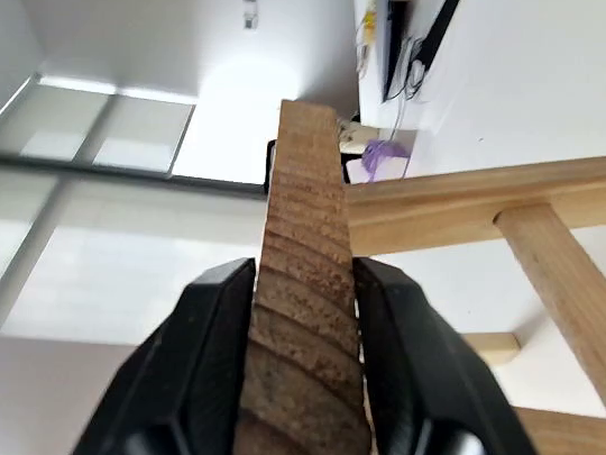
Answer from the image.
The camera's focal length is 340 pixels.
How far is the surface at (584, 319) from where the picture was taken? From the lens, the surface at (584, 319) is about 5 in away.
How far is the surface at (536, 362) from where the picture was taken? From the lens, the surface at (536, 362) is about 10 in away.
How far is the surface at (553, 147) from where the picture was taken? From the lens, the surface at (553, 147) is about 11 in away.
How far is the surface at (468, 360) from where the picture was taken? From the lens, the surface at (468, 360) is about 2 in away.
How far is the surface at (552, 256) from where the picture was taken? From the lens, the surface at (552, 256) is about 5 in away.
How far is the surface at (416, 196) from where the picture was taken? From the lens, the surface at (416, 196) is about 6 in away.
